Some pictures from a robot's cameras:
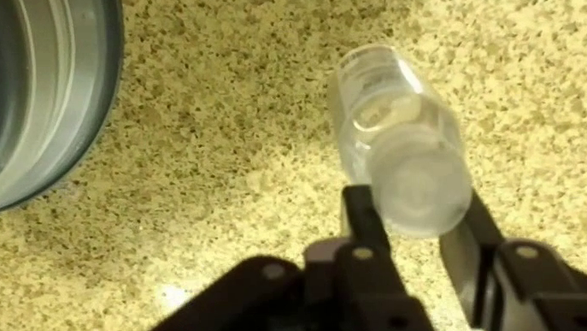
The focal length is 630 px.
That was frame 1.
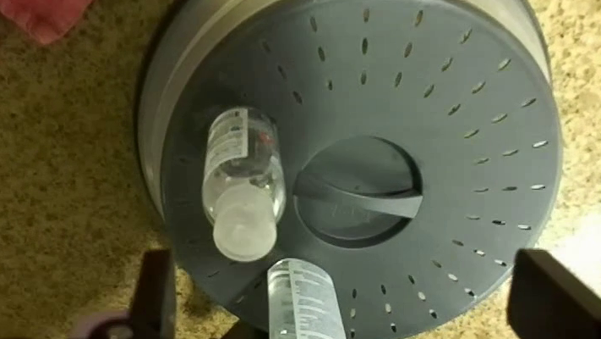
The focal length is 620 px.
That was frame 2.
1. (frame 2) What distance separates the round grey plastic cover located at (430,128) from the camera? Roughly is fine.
320 millimetres
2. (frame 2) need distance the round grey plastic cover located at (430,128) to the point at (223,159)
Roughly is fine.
118 millimetres
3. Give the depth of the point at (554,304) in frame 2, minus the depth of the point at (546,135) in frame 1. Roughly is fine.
-237 millimetres
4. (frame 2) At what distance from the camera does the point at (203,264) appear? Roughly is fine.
343 millimetres
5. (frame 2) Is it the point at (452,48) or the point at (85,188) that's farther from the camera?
the point at (85,188)
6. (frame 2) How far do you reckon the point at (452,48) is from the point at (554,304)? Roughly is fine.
182 millimetres
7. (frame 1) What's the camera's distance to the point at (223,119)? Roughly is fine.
386 millimetres
